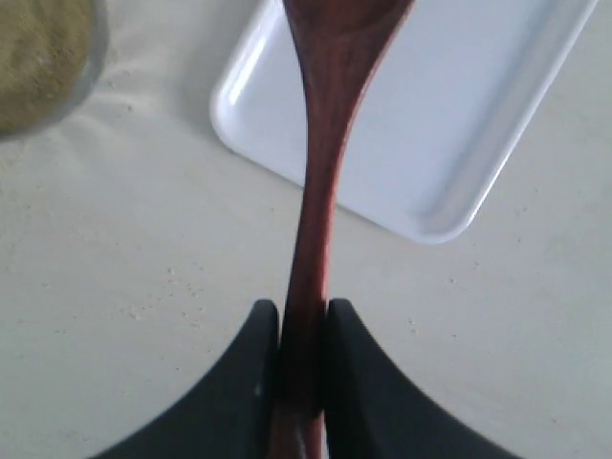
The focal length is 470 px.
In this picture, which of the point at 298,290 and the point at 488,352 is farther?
the point at 488,352

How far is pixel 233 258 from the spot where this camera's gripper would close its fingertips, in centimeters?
21.9

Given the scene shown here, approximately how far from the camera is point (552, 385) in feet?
1.114

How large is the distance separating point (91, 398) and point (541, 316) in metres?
0.326

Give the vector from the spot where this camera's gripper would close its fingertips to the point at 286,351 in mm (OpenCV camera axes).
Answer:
(-3, -1, -17)

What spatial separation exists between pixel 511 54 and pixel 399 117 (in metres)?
0.087

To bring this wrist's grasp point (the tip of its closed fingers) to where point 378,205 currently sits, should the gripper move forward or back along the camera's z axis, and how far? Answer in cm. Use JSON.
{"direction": "forward", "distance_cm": 20.9}

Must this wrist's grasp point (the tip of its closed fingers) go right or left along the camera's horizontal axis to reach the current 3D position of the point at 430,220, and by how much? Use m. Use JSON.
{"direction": "right", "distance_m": 0.090}

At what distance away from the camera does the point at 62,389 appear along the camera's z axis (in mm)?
339

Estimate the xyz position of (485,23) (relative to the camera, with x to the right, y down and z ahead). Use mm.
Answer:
(124, -128, 326)

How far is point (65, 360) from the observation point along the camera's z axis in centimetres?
33.7

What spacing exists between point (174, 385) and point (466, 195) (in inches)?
9.70

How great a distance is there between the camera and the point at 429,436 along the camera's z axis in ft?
0.212

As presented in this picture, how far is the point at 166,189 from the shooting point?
0.331 meters

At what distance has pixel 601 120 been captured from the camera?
13.00 inches

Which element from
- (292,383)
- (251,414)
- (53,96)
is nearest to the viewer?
(251,414)

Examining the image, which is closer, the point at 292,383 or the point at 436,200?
the point at 292,383

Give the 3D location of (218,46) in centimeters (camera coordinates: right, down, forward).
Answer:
(-5.9, -11.3, 32.7)

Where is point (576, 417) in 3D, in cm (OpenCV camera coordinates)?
(19.6, 14.9, 34.1)

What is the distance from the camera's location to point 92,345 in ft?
1.105

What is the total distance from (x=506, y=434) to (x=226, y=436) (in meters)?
0.345

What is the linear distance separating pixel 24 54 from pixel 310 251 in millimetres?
271

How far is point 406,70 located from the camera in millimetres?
326

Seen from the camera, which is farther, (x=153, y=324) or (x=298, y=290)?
(x=153, y=324)

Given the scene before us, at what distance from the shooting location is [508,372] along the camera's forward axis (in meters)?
0.339

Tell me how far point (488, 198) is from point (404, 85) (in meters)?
0.099

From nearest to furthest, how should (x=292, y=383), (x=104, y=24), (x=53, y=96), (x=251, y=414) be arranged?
(x=251, y=414) → (x=292, y=383) → (x=53, y=96) → (x=104, y=24)
